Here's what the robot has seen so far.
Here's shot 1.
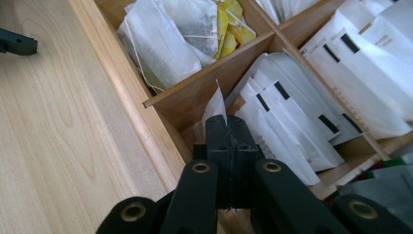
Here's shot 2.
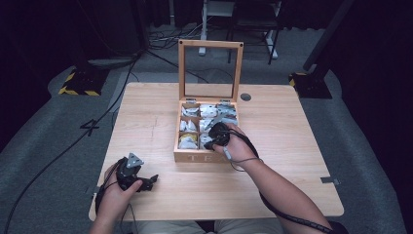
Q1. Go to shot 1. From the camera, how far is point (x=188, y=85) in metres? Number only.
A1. 0.098

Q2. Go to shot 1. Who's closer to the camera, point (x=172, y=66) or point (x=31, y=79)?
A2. point (x=172, y=66)

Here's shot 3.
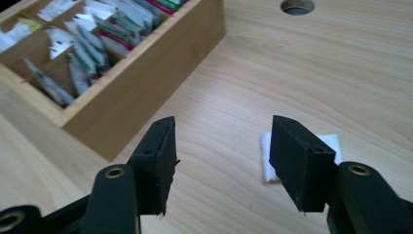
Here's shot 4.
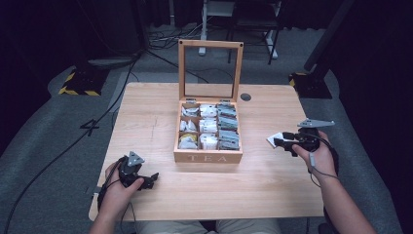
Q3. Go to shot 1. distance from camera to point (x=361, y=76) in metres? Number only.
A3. 0.093

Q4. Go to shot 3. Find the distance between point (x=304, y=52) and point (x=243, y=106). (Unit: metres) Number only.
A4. 0.113

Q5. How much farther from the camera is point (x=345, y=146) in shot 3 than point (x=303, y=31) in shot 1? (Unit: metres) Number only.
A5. 0.083

